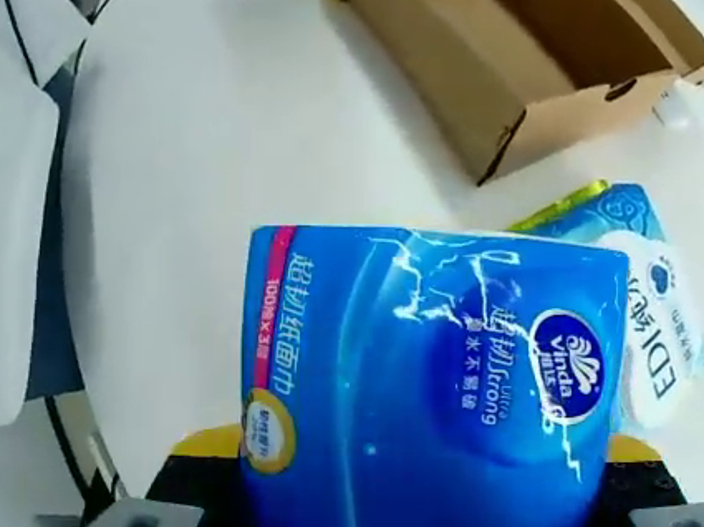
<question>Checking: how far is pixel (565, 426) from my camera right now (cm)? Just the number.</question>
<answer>5.5</answer>
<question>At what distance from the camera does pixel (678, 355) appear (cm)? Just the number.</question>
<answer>13.1</answer>
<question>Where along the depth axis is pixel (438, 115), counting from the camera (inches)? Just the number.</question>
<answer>8.6</answer>
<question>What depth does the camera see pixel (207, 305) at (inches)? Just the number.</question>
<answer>8.6</answer>
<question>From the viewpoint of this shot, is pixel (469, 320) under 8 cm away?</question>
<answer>Yep</answer>
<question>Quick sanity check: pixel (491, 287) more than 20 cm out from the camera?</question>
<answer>Nope</answer>
